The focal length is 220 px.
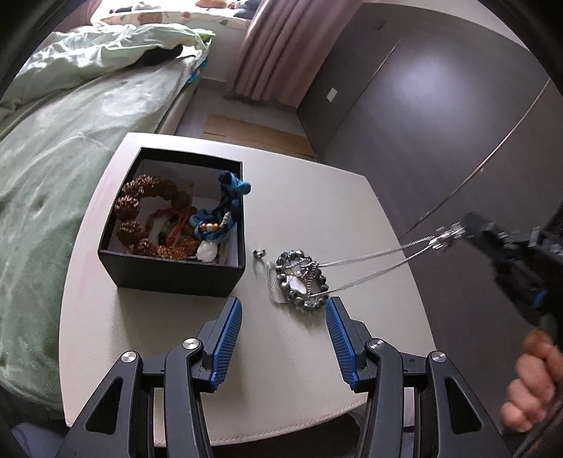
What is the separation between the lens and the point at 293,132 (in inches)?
53.98

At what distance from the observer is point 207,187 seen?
21.4cm

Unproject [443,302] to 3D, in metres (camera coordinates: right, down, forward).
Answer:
(0.471, 0.201, 0.480)

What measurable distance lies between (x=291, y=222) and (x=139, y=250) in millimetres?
173

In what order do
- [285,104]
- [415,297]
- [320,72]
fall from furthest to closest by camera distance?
[285,104] → [320,72] → [415,297]

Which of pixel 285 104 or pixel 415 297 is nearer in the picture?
pixel 415 297

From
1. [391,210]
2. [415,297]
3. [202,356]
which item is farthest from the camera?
[391,210]

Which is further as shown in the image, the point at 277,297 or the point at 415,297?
the point at 415,297

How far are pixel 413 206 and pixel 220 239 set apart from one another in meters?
0.681

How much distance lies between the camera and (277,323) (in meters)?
0.179

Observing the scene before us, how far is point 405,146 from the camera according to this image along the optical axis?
67.6 centimetres

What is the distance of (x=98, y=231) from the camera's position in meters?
0.153

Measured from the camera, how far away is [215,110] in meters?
1.196

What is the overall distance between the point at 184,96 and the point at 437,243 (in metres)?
0.982

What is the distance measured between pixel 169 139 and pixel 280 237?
0.690 feet

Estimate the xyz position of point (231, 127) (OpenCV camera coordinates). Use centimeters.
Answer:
(-28.1, -57.6, 112.7)

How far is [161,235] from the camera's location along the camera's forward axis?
6.93 inches

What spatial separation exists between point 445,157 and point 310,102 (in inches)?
45.06

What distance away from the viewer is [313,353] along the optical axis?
0.172 m

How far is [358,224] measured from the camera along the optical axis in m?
0.306

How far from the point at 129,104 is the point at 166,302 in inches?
15.19

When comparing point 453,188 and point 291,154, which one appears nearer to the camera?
point 453,188

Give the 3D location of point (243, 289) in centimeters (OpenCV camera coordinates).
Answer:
(-3.3, 5.3, 18.7)
